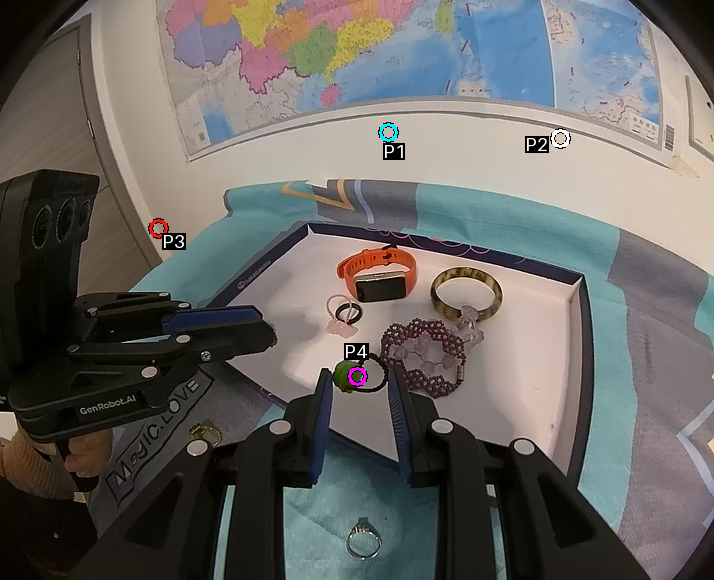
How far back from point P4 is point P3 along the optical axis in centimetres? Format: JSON {"value_cm": 94.1}
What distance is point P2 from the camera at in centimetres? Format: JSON {"value_cm": 18.1}
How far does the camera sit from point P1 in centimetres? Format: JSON {"value_cm": 29.0}
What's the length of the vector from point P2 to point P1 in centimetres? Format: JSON {"value_cm": 20.7}
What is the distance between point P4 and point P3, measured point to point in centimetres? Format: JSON {"value_cm": 144.9}
